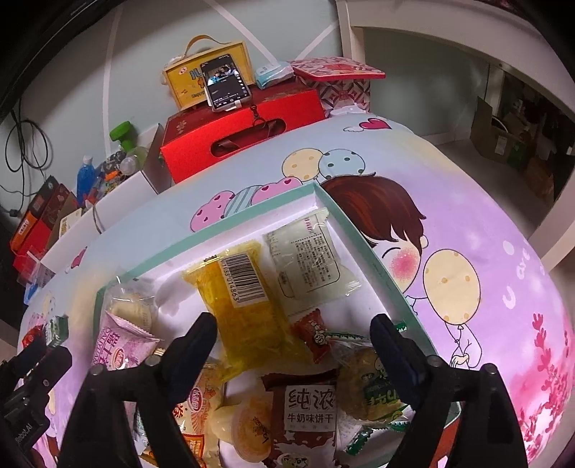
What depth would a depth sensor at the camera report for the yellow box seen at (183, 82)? The distance from the camera to the yellow box seen at (183, 82) is 358 mm.
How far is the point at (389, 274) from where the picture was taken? Seen from the camera, the point at (389, 274) lies at a depth of 144 mm.
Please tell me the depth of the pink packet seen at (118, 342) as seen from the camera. The camera depth at the pink packet seen at (118, 342) is 120 mm.
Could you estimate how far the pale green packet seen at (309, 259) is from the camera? Along the camera's viewing axis, the pale green packet seen at (309, 259) is 175 mm out.
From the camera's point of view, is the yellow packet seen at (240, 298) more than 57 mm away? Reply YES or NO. YES
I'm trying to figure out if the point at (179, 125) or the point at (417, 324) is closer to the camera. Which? Of the point at (179, 125) and the point at (417, 324), the camera is closer to the point at (417, 324).
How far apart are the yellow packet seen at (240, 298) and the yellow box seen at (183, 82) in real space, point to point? The Euclidean distance from the yellow packet seen at (240, 298) to the yellow box seen at (183, 82) measures 534 mm.
